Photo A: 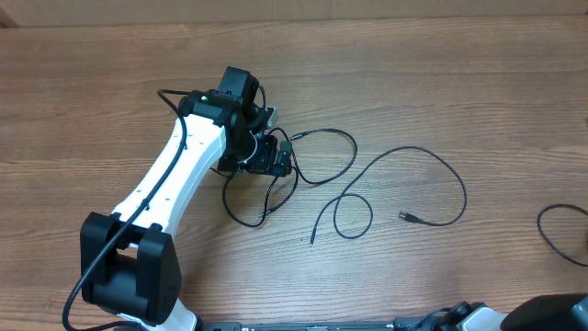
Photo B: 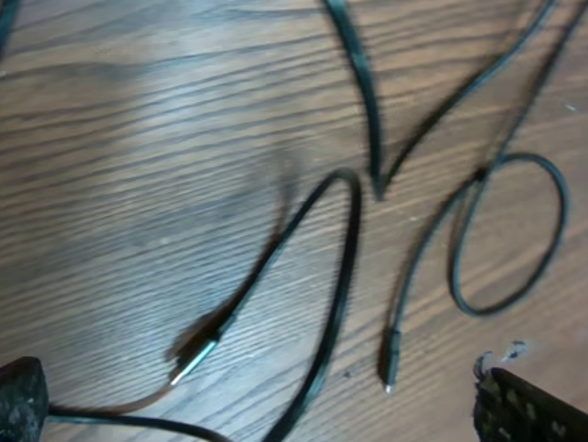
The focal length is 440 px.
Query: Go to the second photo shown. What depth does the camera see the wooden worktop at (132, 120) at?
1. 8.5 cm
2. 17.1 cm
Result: 2
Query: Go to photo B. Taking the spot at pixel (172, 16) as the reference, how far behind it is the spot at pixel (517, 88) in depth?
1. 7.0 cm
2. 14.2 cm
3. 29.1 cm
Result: 1
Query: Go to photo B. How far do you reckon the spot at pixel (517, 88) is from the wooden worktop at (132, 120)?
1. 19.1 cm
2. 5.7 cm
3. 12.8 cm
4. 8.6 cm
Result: 1
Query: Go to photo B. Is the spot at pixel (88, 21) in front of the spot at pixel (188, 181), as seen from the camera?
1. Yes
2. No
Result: 1
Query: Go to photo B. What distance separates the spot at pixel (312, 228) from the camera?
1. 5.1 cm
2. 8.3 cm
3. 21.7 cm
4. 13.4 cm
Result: 3
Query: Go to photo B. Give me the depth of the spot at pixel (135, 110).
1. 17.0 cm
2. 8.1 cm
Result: 1
